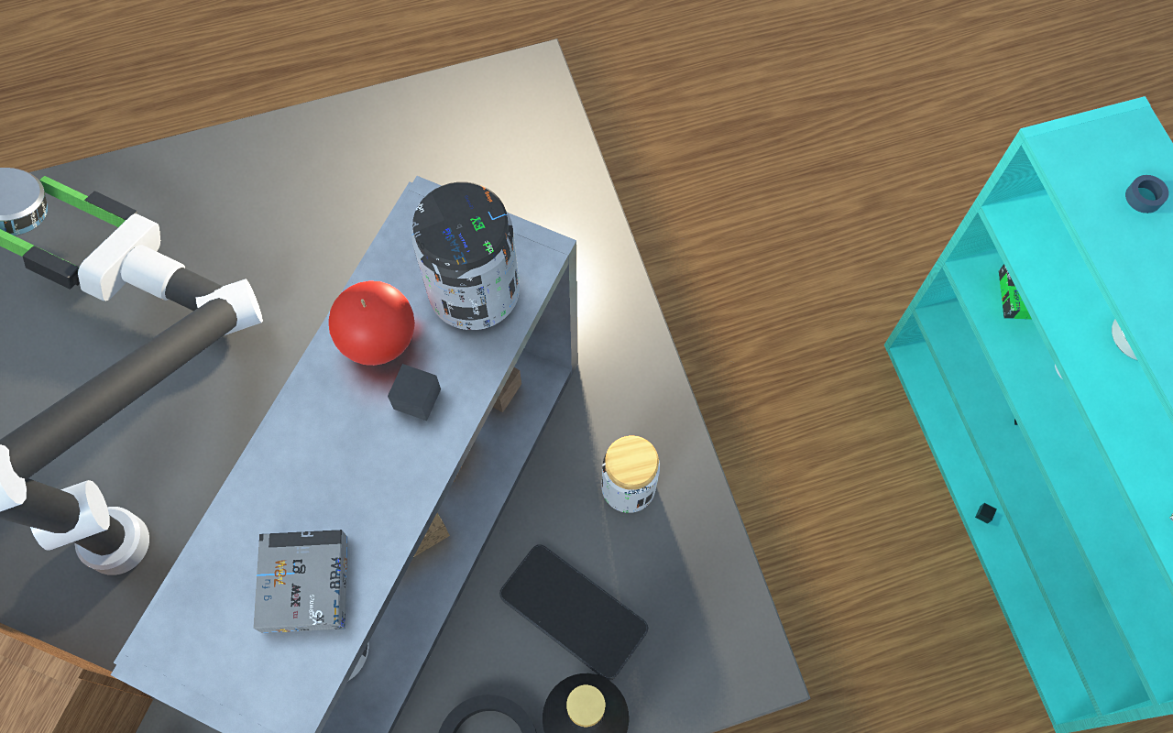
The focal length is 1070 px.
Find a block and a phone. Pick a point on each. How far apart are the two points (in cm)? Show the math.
Block: pixel (414, 392), depth ≈ 91.0 cm
Phone: pixel (574, 611), depth ≈ 115.3 cm
Gap across the image ≈ 27.5 cm
Depth gap = 115.3 − 91.0 = 24.3 cm
Distance = √(gap across the image² + depth gap²) = √(27.5² + 24.3²) = 36.7 cm
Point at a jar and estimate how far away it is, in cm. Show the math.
Location: (466, 255)
Edges: (418, 262), (514, 249)
Apparent size = √((514 − 418)² + (262 − 249)²) = 97 px
True size ≈ 7.9 cm
Depth = focal length × true size / apparent size = 1070 × 7.9 / 97 = 87.1 cm
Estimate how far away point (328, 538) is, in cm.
86.6
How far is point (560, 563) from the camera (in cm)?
117.3
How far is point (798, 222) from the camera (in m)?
2.297
